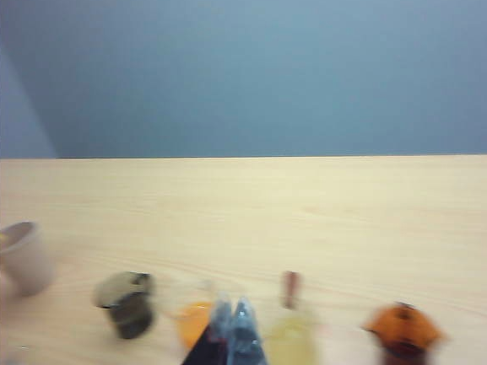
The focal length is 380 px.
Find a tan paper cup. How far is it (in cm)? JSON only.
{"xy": [24, 260], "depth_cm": 55.2}
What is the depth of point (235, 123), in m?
1.83
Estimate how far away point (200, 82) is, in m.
1.75
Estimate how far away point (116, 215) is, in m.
0.74
